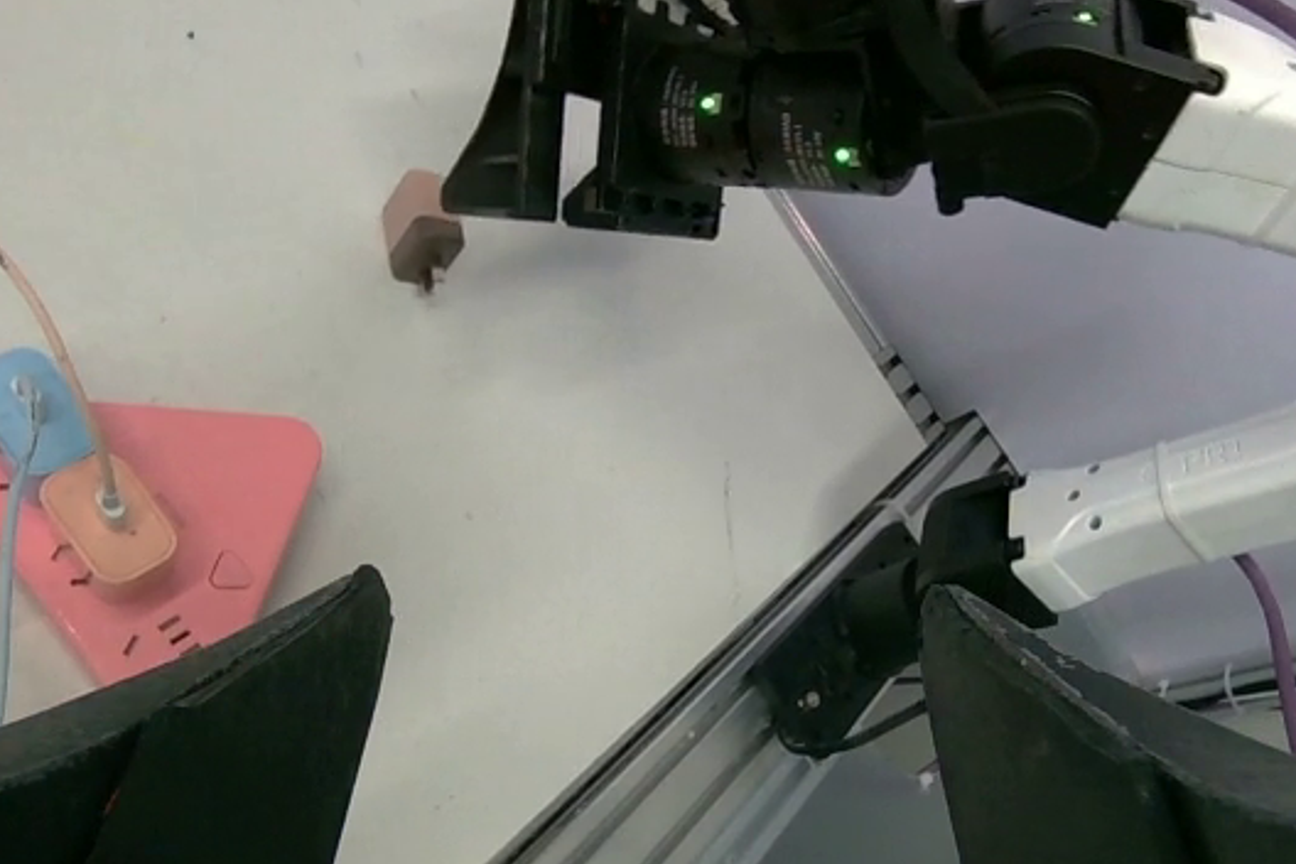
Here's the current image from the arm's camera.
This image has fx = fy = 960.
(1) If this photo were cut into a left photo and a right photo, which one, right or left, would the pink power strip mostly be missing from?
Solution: Right
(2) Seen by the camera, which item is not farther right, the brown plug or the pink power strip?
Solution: The pink power strip
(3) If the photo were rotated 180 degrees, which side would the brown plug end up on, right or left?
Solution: Right
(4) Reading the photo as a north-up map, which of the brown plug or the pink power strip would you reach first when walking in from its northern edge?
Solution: The brown plug
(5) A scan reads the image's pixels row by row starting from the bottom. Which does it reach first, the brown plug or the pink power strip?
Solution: The pink power strip
